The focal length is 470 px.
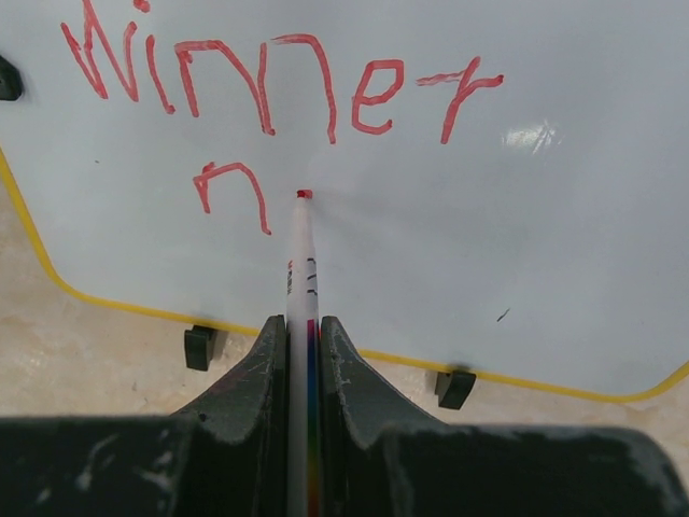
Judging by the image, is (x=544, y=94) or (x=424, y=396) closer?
(x=544, y=94)

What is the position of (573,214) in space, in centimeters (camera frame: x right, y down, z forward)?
(9.0, -1.7, 18.7)

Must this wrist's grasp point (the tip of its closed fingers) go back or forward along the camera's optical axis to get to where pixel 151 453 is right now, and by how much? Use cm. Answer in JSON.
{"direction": "back", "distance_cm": 11.6}

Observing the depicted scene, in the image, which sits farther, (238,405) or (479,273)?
(479,273)

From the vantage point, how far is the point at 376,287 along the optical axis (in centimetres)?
22.9

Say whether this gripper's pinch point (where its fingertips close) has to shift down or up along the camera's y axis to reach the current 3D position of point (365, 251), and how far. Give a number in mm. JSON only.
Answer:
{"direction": "up", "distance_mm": 25}

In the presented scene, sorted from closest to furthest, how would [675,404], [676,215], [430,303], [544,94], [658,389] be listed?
1. [544,94]
2. [676,215]
3. [430,303]
4. [658,389]
5. [675,404]

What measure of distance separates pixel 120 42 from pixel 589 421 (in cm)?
32.6

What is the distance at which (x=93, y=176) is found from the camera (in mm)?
200

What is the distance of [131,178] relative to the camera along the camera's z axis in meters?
0.20

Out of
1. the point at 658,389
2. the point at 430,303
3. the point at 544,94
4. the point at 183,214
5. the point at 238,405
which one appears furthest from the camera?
the point at 658,389

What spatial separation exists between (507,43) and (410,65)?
3.0cm

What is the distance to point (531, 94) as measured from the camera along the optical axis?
0.15 meters

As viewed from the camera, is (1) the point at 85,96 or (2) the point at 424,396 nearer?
(1) the point at 85,96

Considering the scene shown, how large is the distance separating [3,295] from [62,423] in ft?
1.05

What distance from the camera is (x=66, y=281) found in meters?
0.26

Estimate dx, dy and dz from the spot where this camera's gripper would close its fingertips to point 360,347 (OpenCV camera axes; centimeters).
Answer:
(2.0, 2.9, 11.6)

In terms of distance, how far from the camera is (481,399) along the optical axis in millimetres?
296

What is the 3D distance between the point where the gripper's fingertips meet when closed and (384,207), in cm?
6.9

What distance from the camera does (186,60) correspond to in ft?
0.52

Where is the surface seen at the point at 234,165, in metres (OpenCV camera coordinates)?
(-0.045, -0.038, 0.188)

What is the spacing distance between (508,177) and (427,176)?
30 mm

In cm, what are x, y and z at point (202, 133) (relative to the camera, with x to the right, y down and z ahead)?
(-5.5, -4.9, 17.9)

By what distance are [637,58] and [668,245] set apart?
3.26 inches

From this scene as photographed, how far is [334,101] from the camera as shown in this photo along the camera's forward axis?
16.5 cm

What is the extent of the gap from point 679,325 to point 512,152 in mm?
129

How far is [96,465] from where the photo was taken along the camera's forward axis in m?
0.03
